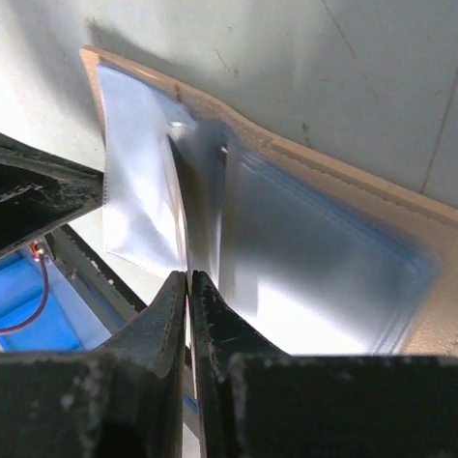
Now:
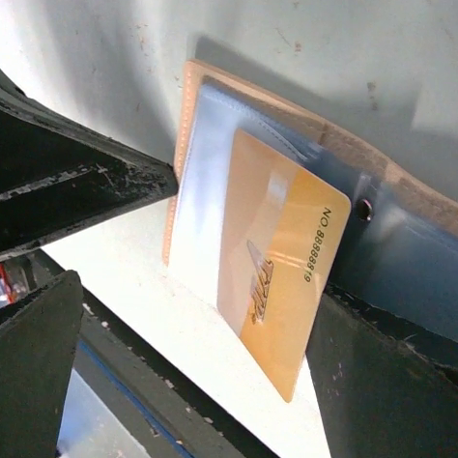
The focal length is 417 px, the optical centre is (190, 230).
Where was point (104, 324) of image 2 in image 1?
[110, 282]
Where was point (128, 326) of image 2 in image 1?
[129, 288]
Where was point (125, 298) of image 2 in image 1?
[123, 264]
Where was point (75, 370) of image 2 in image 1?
[94, 313]
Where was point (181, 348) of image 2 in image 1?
hidden
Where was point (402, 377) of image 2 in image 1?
on the gripper
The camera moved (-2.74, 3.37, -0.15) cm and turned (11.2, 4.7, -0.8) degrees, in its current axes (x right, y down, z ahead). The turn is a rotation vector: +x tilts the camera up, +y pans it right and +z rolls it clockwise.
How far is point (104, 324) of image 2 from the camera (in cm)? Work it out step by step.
Same point in image 1: (110, 282)
Lens distortion: small
Corrected for the turn = (110, 282) rotated by (-11.2, -4.7, 0.8) degrees = (68, 369)
Shift in y = 369 - 324 = 45 px
Pixels from centre = 369 - 230 = 139 px
Depth = (focal length * move down - pixels from centre * move ahead) / shift = (417 * 3.37 - 139 * (-0.15)) / 45 = (1405.29 - (-20.85)) / 45 = 1426.14 / 45 = 31.7 cm
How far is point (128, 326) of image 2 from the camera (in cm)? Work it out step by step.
Same point in image 1: (129, 288)
Lens distortion: small
Corrected for the turn = (129, 288) rotated by (-11.2, -4.7, 0.8) degrees = (88, 375)
Shift in y = 375 - 326 = 49 px
Pixels from centre = 375 - 230 = 145 px
Depth = (focal length * move down - pixels from centre * move ahead) / shift = (417 * 3.37 - 145 * (-0.15)) / 49 = (1405.29 - (-21.75)) / 49 = 1427.04 / 49 = 29.1 cm
